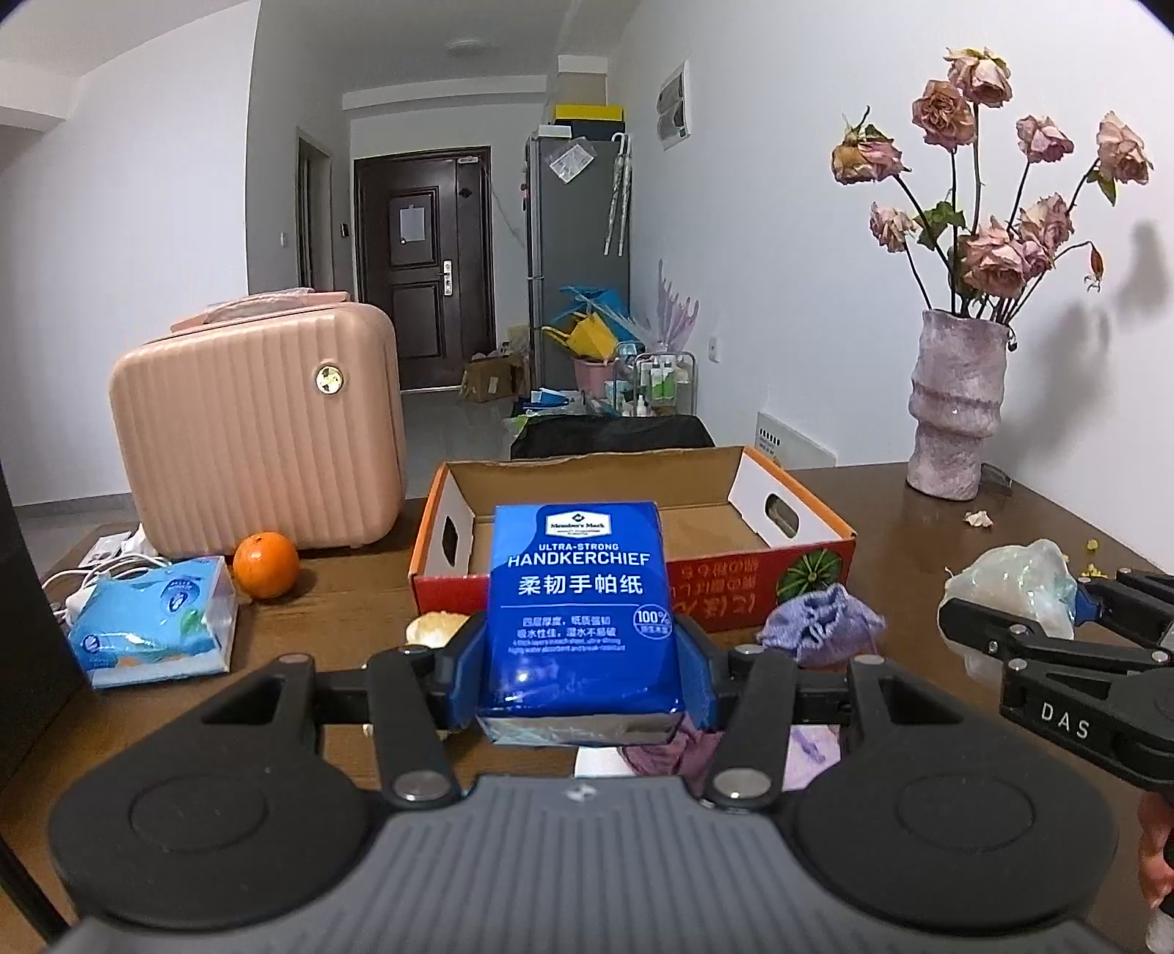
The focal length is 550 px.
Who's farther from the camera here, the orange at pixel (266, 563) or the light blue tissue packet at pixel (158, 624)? The orange
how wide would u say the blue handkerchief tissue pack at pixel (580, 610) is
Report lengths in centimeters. About 4.8 cm
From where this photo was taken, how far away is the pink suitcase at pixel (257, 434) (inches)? About 17.4 in
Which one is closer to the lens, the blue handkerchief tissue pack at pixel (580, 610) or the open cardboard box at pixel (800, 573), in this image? The blue handkerchief tissue pack
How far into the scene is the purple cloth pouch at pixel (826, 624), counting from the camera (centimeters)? About 25.8 cm
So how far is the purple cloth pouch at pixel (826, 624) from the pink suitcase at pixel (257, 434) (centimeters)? About 48.1 cm
